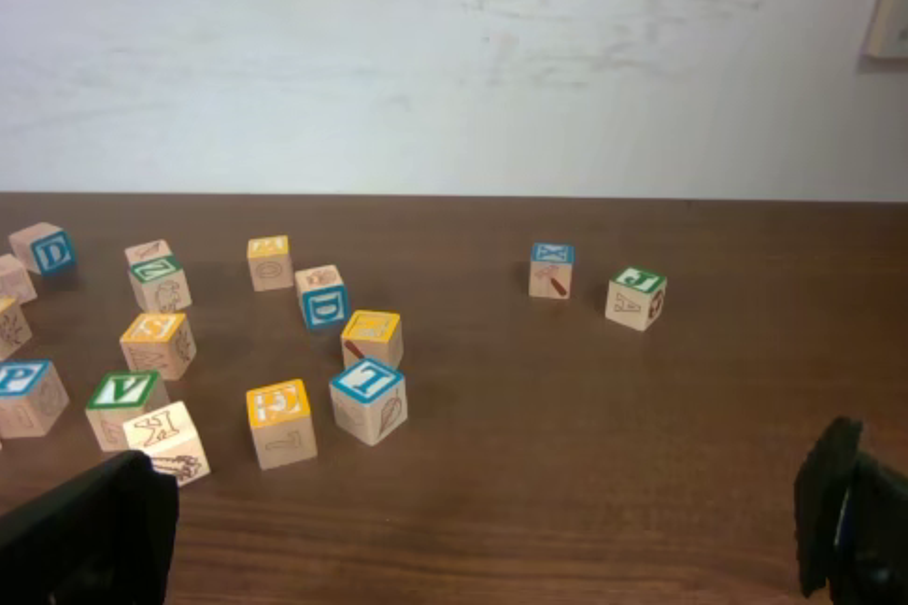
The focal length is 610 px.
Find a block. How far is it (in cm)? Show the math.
Position in the image: (370, 406)
Opposite edges: (339, 422), (403, 377)
Size in the image = √((403 - 339)² + (422 - 377)²) = 78 px
Actual size ≈ 4.4 cm
Depth = focal length × actual size / size in the image = 610 × 4.4 / 78 = 34.4 cm
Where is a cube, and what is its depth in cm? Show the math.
Position in the image: (279, 406)
Opposite edges: (271, 385), (291, 462)
Size in the image = √((291 - 271)² + (462 - 385)²) = 80 px
Actual size ≈ 4.2 cm
Depth = focal length × actual size / size in the image = 610 × 4.2 / 80 = 32.0 cm
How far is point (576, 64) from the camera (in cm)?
56.8
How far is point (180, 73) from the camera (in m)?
0.593
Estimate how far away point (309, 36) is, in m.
0.569
